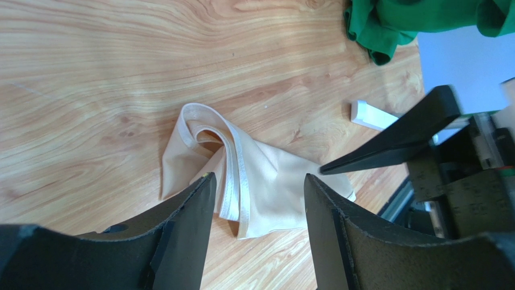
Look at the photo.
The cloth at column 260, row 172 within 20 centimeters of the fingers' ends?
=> Yes
